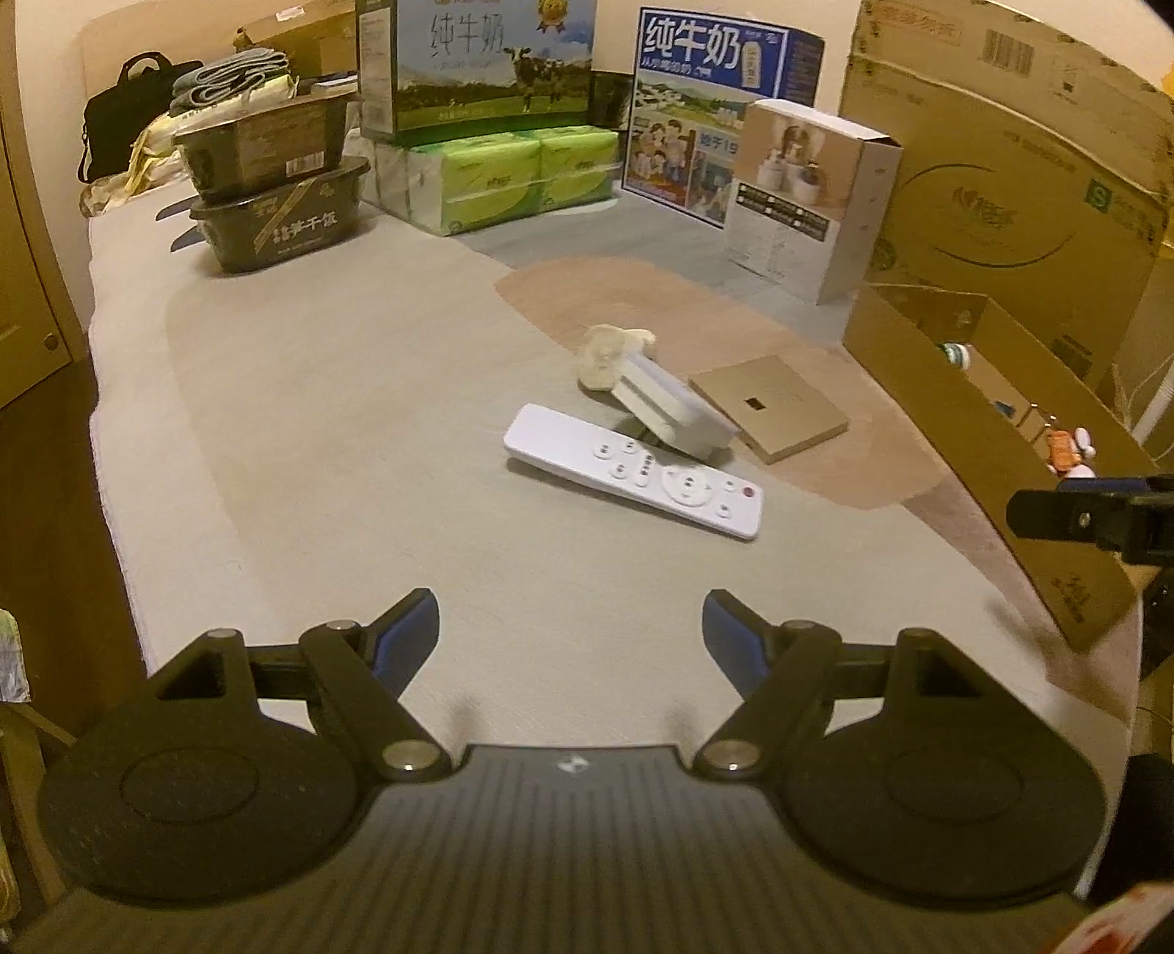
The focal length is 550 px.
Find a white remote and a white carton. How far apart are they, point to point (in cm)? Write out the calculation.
White remote: at (564, 445), depth ≈ 29.9 cm
White carton: at (813, 177), depth ≈ 43.1 cm
Difference across the image ≈ 35.0 cm
Depth difference = 43.1 - 29.9 = 13.2 cm
Distance = √(difference across the image² + depth difference²) = √(35.0² + 13.2²) = 37.4 cm
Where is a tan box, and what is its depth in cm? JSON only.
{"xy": [1000, 210], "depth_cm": 39.0}
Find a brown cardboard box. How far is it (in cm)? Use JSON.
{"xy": [899, 326], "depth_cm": 36.9}
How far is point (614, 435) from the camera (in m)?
0.307
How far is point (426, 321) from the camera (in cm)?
41.6
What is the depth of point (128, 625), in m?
0.211
